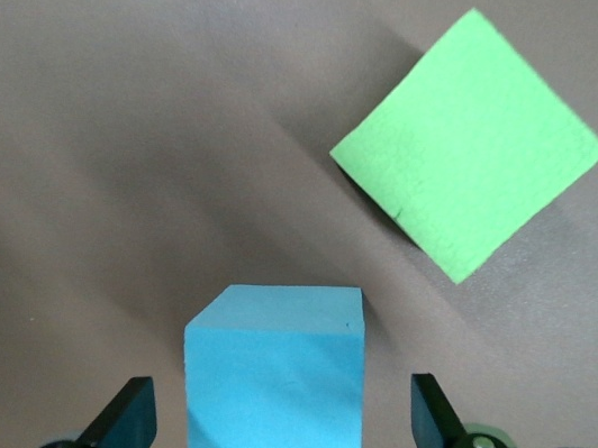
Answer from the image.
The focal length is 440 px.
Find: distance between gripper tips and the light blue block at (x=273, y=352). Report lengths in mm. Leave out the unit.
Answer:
31
